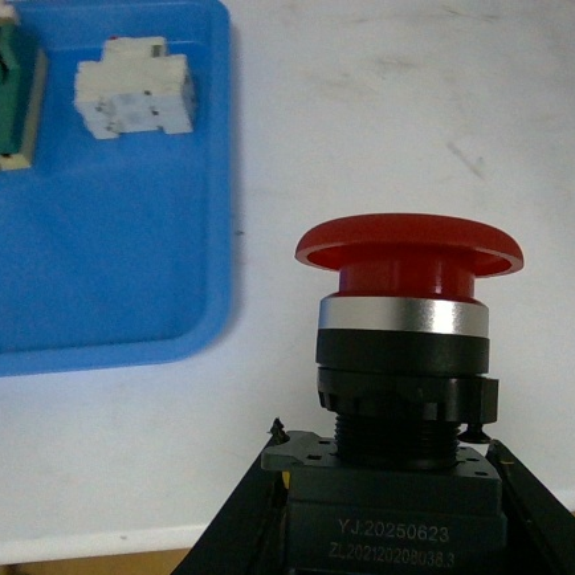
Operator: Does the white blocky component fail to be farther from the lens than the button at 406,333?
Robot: No
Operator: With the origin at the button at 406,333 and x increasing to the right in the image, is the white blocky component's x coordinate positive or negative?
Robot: Negative
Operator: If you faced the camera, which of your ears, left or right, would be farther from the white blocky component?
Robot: Left
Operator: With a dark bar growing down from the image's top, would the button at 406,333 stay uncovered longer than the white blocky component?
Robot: Yes
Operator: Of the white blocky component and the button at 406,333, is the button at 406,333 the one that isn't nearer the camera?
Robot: No
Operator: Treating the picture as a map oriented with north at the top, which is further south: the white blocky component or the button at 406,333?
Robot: The button
